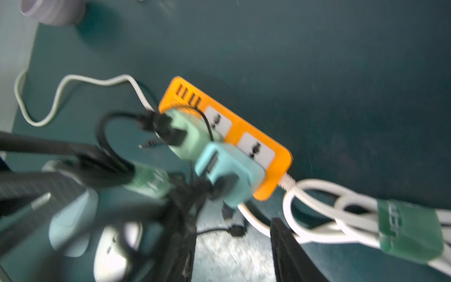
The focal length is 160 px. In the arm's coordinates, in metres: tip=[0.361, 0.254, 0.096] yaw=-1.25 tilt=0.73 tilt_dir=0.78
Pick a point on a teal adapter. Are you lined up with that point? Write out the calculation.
Teal adapter: at (185, 121)
Where the gripper would land, going straight down: (260, 201)
Error right in the picture: about -0.041 m
Error up in the picture: about 0.066 m
Picture right, in the arm's axes = (cos(yaw), sin(yaw)) = (cos(-1.25), sin(-1.25)) = (0.315, -0.949)
Picture up, in the arm's axes = (-sin(yaw), cos(yaw)) = (0.949, 0.315)
Move = error right * picture right + error up * picture up = -0.041 * (0.315, -0.949) + 0.066 * (0.949, 0.315) = (0.050, 0.060) m
Target = tip + move = (0.361, 0.254) + (0.050, 0.060) = (0.411, 0.314) m
Length of the move = sqrt(0.050^2 + 0.060^2) = 0.078 m
Lined up (within 0.02 m)? 0.078 >= 0.02, so no
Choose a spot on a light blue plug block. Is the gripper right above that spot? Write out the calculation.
Light blue plug block: at (234, 162)
Where the gripper would land, going straight down: (260, 201)
Error right in the picture: about 0.001 m
Error up in the picture: about 0.037 m
Picture right, in the arm's axes = (cos(yaw), sin(yaw)) = (cos(-1.25), sin(-1.25)) = (0.315, -0.949)
Picture up, in the arm's axes = (-sin(yaw), cos(yaw)) = (0.949, 0.315)
Move = error right * picture right + error up * picture up = 0.001 * (0.315, -0.949) + 0.037 * (0.949, 0.315) = (0.035, 0.011) m
Target = tip + move = (0.361, 0.254) + (0.035, 0.011) = (0.396, 0.265) m
Length of the move = sqrt(0.035^2 + 0.011^2) = 0.037 m
Lined up (within 0.02 m)? 0.037 >= 0.02, so no
